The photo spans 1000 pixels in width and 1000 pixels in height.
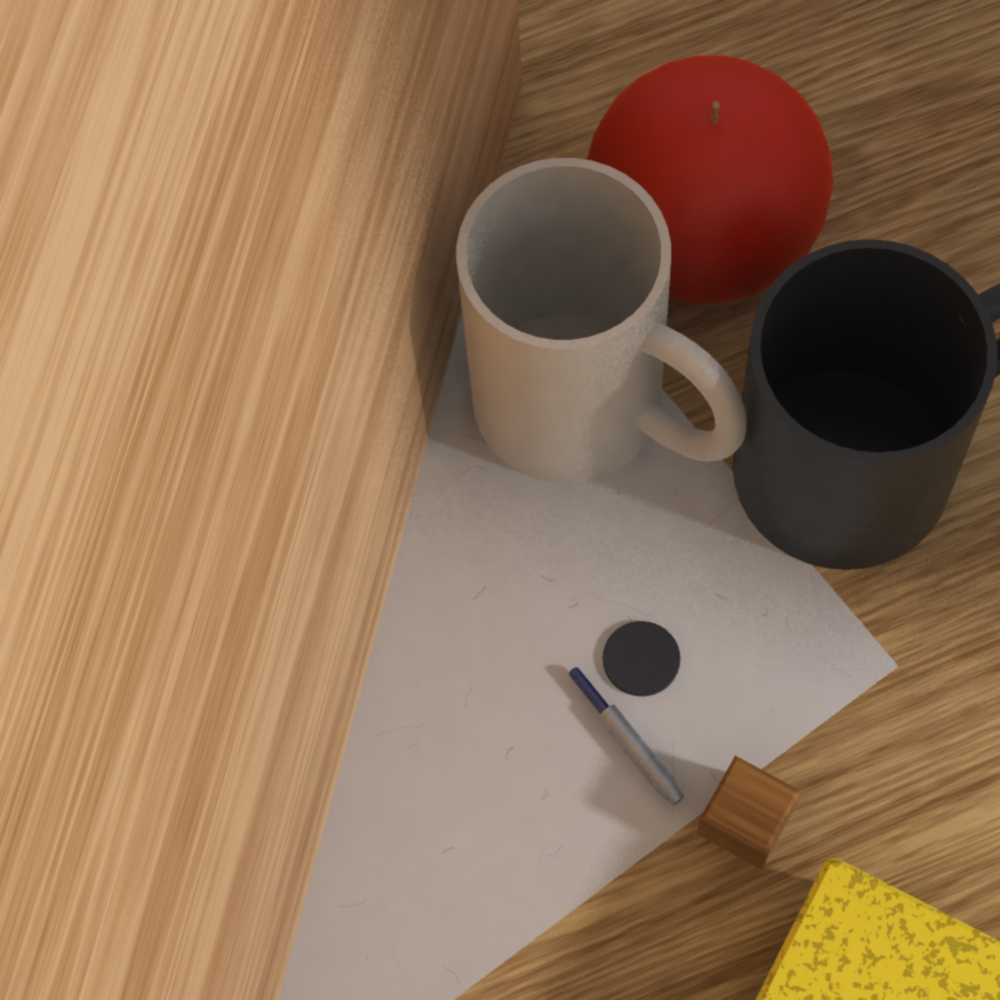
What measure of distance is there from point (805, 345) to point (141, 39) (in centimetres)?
41.2

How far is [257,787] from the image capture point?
0.63 metres

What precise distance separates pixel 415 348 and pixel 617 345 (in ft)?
0.24

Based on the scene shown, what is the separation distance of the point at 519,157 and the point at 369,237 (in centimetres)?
22.4

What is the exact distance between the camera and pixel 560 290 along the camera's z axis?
795 mm

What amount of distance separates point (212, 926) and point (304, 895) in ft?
0.44

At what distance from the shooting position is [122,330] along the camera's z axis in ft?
1.38

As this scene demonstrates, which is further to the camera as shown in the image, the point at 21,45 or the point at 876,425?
the point at 876,425

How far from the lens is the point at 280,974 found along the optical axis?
72.6 cm

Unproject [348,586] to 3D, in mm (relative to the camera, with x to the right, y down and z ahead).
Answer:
(-46, 26, 705)

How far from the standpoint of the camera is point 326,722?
0.71 meters

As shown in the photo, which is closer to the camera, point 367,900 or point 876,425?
point 367,900

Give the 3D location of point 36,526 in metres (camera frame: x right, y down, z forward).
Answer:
(-0.079, 0.004, 0.394)

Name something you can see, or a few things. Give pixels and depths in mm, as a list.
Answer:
- cube (748, 812): 724 mm
- coin (641, 658): 766 mm

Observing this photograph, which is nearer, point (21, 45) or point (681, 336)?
point (21, 45)

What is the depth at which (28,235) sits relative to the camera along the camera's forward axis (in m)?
0.36

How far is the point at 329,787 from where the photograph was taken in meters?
0.74

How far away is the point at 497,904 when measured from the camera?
0.74 meters
